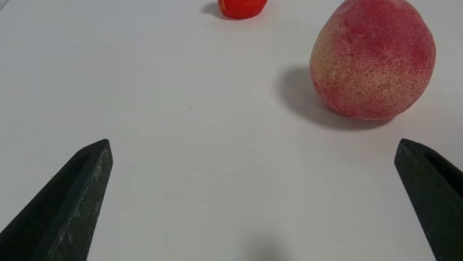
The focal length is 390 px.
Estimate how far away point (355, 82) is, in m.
0.229
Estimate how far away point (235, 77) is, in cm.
31.1
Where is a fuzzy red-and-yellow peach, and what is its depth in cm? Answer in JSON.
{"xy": [372, 55], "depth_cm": 22.0}
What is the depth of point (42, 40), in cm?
38.0
